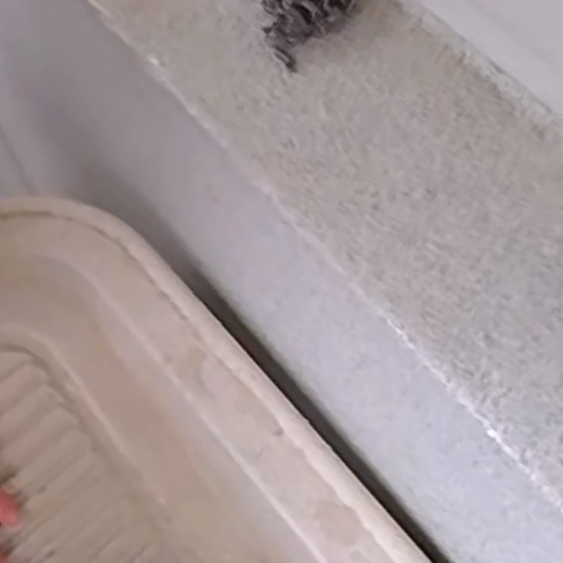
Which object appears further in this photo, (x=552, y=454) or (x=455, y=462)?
(x=455, y=462)

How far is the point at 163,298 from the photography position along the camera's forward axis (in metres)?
0.52

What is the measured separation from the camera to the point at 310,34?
433 mm

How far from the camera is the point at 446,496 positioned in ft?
1.43

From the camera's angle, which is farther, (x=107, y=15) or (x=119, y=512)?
(x=119, y=512)

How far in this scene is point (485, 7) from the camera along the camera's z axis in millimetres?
404

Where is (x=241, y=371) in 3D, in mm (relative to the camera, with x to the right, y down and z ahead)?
(-24, 50, 501)

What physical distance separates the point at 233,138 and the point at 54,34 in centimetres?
20.4

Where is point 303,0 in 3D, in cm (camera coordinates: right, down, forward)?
(1.2, -15.3, 43.4)

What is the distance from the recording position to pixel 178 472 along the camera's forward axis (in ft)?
1.77

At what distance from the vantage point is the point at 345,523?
46.9 centimetres

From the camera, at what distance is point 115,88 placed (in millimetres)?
487

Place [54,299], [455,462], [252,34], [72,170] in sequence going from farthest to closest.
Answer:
[72,170], [54,299], [252,34], [455,462]

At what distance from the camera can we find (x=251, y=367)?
503 mm

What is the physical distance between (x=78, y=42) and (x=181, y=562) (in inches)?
12.68

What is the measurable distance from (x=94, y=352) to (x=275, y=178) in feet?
0.68

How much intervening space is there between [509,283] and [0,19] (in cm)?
46.9

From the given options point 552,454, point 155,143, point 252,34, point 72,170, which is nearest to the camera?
point 552,454

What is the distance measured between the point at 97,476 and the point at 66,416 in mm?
41

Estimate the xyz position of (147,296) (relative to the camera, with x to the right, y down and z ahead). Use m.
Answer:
(-0.083, 0.008, 0.517)

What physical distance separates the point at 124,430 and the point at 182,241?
12.4 cm

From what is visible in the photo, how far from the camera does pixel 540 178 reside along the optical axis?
412 millimetres

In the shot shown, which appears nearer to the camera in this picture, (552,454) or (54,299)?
(552,454)
